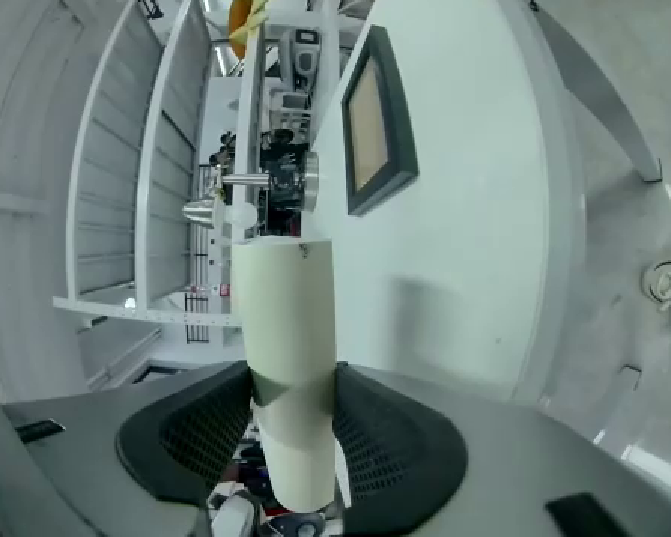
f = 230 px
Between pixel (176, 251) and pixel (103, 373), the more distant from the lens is pixel (103, 373).
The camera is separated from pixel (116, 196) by 0.880 m.
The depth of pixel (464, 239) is 0.107 m.
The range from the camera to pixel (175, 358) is 4.594 m.
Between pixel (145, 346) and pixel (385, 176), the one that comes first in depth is pixel (385, 176).
